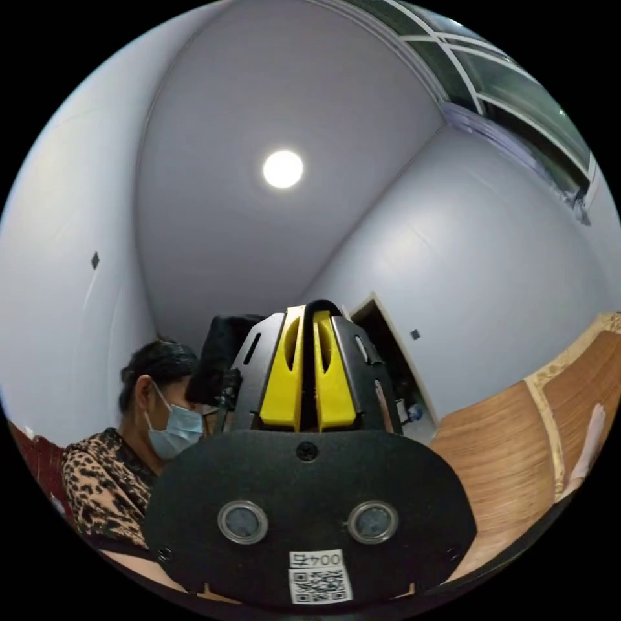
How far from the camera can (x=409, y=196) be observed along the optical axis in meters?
2.15

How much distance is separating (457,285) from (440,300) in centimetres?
29.9

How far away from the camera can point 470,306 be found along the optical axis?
1732 mm

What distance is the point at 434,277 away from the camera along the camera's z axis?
2095mm

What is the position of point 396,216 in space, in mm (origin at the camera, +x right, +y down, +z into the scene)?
(1297, -1536, 2402)

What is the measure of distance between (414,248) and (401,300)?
2.603 feet

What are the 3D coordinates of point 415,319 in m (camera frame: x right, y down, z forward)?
(1.492, 0.062, 2.406)

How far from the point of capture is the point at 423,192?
196.3 centimetres

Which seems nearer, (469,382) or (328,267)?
(469,382)

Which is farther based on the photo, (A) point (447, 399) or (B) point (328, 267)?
(B) point (328, 267)

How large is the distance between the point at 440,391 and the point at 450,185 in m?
2.86

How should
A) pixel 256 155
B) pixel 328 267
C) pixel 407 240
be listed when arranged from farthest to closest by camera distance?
pixel 328 267 > pixel 407 240 > pixel 256 155

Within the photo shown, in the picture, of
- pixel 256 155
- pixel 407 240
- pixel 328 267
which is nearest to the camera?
pixel 256 155

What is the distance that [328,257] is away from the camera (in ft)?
12.37

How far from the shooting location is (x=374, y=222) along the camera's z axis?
2.76 m

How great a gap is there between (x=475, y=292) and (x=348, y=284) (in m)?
2.20

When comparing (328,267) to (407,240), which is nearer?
(407,240)

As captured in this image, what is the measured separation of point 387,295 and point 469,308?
128.9 centimetres

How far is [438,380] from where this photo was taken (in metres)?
2.15

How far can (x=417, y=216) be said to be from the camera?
6.972 ft

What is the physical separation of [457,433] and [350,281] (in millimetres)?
2911

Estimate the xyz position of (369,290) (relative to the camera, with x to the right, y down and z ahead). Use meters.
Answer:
(0.970, -0.442, 3.054)

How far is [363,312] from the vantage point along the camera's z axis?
3339 millimetres
